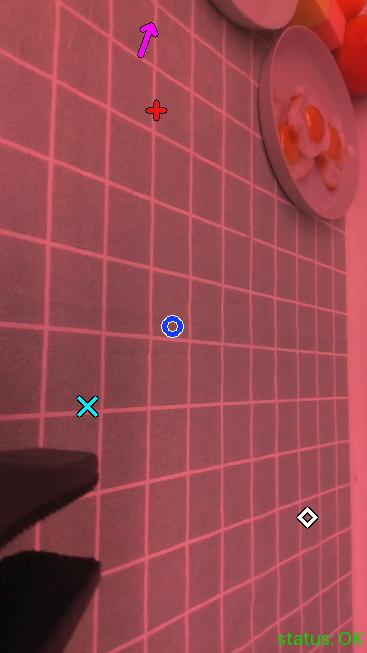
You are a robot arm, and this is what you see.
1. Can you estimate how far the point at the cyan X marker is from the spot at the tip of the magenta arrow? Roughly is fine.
0.27 m.
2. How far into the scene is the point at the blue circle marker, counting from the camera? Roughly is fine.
0.33 m.
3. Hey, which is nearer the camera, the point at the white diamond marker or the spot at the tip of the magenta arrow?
The spot at the tip of the magenta arrow.
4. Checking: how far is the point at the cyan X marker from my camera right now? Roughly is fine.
0.27 m.
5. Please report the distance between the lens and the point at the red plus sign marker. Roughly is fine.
0.33 m.
